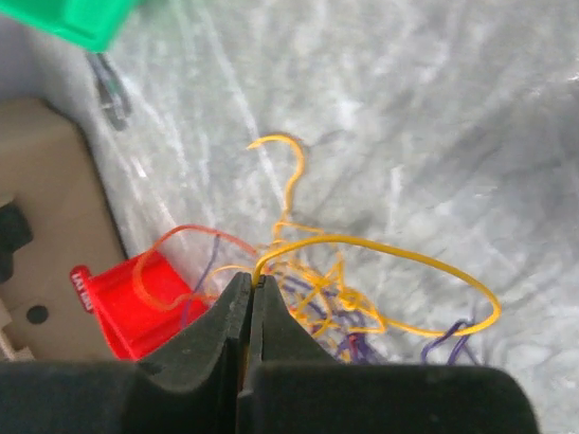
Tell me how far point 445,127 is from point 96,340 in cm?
59.8

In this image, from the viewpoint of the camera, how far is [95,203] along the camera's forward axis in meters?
0.551

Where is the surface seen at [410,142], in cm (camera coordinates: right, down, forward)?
(4.0, -2.5, 15.6)

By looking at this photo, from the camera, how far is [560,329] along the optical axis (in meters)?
0.140

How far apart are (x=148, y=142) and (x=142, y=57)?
0.249 feet

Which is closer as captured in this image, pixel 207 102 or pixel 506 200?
pixel 506 200

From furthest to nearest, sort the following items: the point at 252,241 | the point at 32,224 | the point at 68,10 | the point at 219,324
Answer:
the point at 32,224
the point at 252,241
the point at 68,10
the point at 219,324

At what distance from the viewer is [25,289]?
0.521m

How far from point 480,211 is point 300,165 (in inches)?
3.50

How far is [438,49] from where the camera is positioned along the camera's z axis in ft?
0.439

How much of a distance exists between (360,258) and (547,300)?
8.0 centimetres

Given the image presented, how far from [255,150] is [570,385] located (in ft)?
0.542

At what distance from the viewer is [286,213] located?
23.8 centimetres

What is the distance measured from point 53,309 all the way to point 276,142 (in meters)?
0.467

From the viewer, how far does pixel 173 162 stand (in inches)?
13.30

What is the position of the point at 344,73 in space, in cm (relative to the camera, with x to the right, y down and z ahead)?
(2.0, -5.2, 16.7)

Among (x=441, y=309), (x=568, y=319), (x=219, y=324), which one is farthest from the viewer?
(x=441, y=309)

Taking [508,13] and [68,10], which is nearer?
[508,13]

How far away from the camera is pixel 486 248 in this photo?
0.490 ft

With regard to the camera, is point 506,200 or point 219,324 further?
point 506,200

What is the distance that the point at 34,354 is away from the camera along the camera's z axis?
1.796 feet

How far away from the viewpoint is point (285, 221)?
0.796 ft

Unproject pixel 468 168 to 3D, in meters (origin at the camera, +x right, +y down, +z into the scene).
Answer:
(0.055, -0.015, 0.143)
